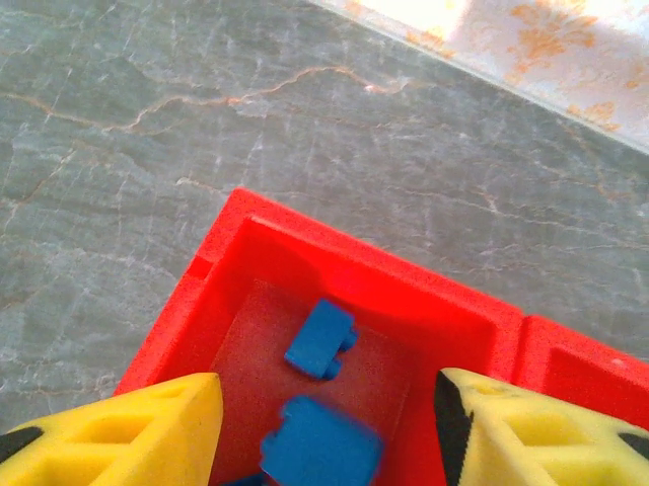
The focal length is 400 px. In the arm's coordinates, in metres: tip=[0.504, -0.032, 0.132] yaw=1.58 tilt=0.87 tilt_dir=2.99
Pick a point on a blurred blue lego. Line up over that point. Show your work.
Blurred blue lego: pixel (319, 444)
Where the gripper would land: (295, 399)
Offset right in the image: about 0.010 m
Offset up in the image: about -0.016 m
Image right, in the arm's axes = (cos(yaw), sin(yaw)) = (cos(1.58), sin(1.58)) = (-0.009, 1.000)
Image up, in the arm's axes = (-sin(yaw), cos(yaw)) = (-1.000, -0.009)
Move = offset right * image right + offset up * image up = 0.010 * (-0.009, 1.000) + (-0.016) * (-1.000, -0.009) = (0.016, 0.010) m
Target = tip + move = (0.504, -0.032) + (0.016, 0.010) = (0.520, -0.022) m
Distance to move = sqrt(0.016^2 + 0.010^2) = 0.019 m
Lined up before the move (within 0.02 m)? 0.019 < 0.02, so yes
